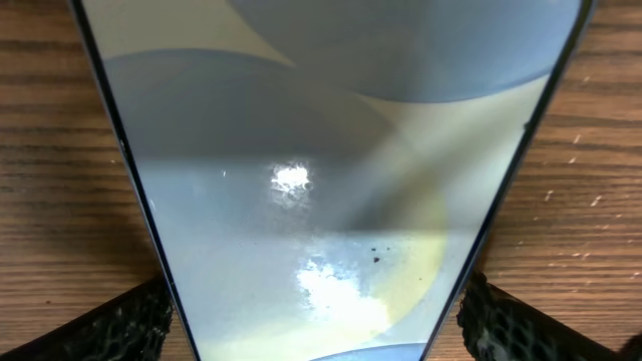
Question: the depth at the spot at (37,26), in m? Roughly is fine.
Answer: 0.05 m

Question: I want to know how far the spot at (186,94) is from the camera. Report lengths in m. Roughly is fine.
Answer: 0.06 m

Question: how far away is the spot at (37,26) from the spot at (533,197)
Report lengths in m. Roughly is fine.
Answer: 0.11 m

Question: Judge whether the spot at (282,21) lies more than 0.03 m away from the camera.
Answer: yes

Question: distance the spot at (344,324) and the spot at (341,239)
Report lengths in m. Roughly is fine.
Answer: 0.04 m

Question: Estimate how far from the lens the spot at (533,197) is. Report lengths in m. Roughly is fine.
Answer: 0.08 m

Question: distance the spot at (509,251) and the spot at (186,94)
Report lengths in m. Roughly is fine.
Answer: 0.09 m

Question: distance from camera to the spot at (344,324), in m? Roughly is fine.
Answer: 0.10 m

